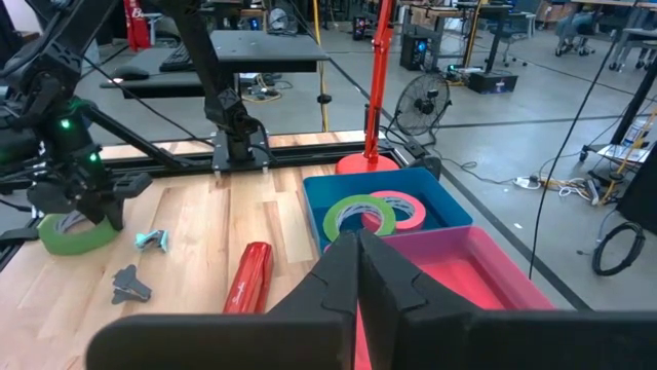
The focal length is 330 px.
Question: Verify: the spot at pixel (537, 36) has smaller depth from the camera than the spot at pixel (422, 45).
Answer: No

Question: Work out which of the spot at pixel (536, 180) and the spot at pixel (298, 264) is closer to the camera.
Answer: The spot at pixel (298, 264) is closer.

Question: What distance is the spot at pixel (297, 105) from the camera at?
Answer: 3.62 m.

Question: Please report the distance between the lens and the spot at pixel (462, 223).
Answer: The spot at pixel (462, 223) sits about 0.55 m away.

